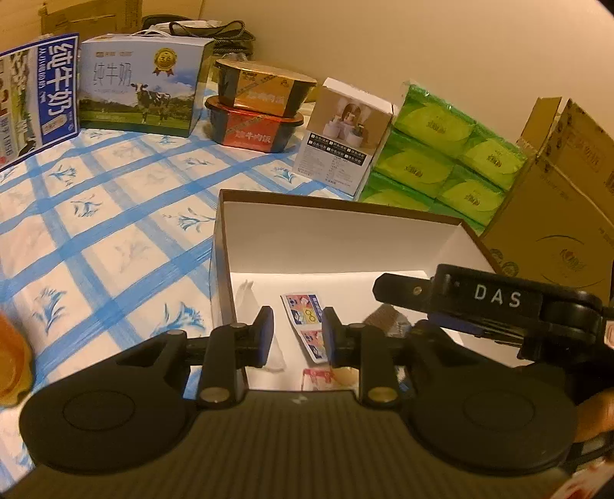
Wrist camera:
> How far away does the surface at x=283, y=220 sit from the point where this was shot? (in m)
Around 0.283 metres.
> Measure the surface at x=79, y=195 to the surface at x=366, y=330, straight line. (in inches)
Around 17.0 inches.
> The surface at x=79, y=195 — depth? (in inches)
Around 13.0 inches.
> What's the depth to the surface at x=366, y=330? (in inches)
Around 4.0 inches.
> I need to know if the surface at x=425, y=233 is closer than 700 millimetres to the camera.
Yep.
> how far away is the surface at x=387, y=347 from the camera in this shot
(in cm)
Around 8.7 centimetres.
